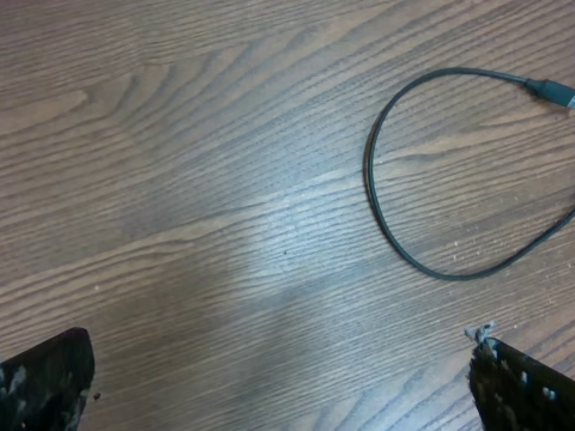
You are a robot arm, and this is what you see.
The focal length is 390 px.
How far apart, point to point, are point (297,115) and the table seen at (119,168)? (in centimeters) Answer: ~14.1cm
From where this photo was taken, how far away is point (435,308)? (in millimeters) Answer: ~300mm
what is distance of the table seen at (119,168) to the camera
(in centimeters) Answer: ~28.9cm
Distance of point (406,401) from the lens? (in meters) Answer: ~0.290m
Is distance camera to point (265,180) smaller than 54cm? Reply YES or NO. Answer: YES
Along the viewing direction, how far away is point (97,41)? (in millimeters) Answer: ~298mm
